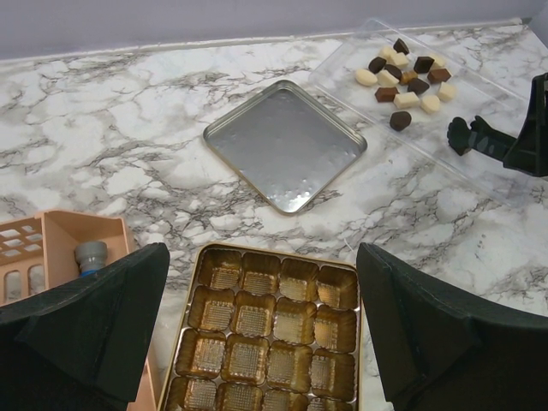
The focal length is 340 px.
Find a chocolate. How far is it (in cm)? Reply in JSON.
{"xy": [378, 63], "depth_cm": 58.5}
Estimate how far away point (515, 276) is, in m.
0.446
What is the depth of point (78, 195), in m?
0.432
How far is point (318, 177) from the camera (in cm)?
48.2
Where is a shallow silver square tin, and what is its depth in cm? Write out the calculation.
Position in the image: (288, 145)
Opposite edges: (243, 103), (329, 182)
Size in pixels = √((329 - 243)² + (182 - 103)²) = 117 px
Physical size ≈ 18.5 cm
Depth = focal length · physical size / size in pixels = 340 · 18.5 / 117 = 53.8 cm
